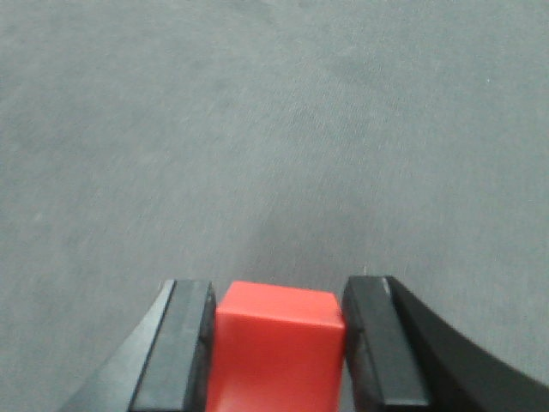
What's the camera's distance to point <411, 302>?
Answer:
102 millimeters
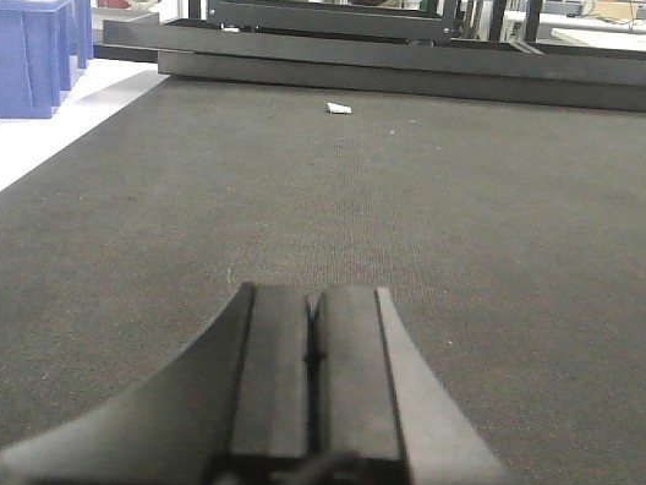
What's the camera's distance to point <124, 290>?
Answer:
388 millimeters
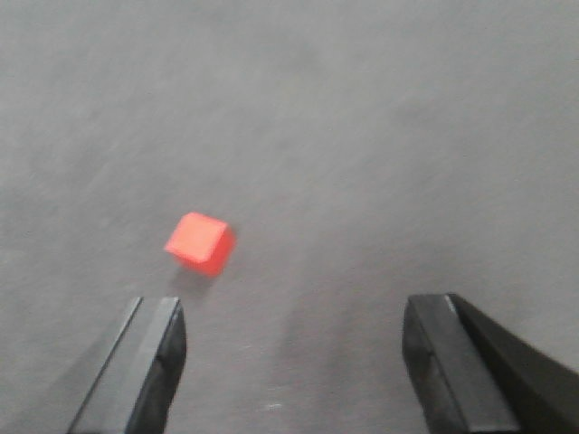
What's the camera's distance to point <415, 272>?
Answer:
353 millimeters
